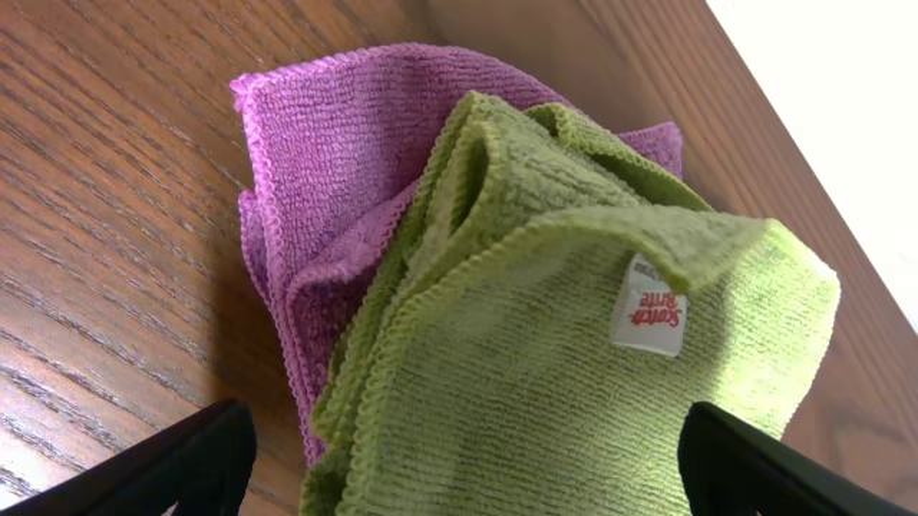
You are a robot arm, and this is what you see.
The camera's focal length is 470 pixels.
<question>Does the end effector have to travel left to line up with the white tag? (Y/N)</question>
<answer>N.</answer>
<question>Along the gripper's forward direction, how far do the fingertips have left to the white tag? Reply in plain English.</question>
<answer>Around 2.2cm forward.</answer>
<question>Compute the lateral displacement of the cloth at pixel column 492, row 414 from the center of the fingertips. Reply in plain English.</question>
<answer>That's 0.8cm right.</answer>
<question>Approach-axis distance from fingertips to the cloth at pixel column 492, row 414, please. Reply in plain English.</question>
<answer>Still 0.8cm.</answer>
